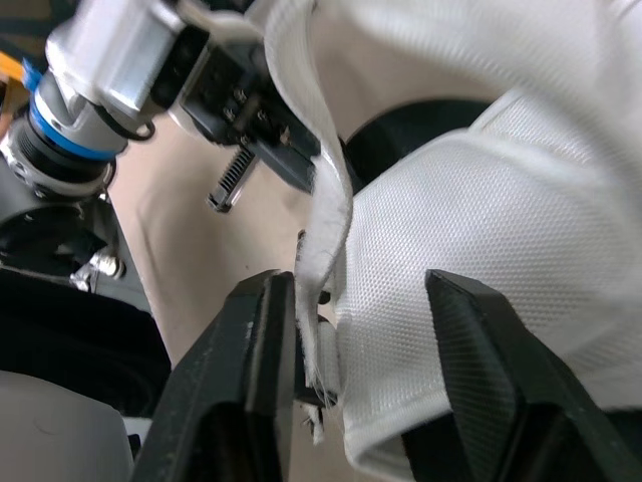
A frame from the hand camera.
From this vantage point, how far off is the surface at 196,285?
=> Depth: 27.6 cm.
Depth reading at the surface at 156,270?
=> Roughly 32.1 cm.
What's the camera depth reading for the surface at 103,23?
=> 12.8 cm, roughly.
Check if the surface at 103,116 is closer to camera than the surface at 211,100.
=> No
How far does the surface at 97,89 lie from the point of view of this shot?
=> It's roughly 13.7 cm from the lens.
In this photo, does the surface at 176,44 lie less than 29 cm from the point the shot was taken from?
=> Yes
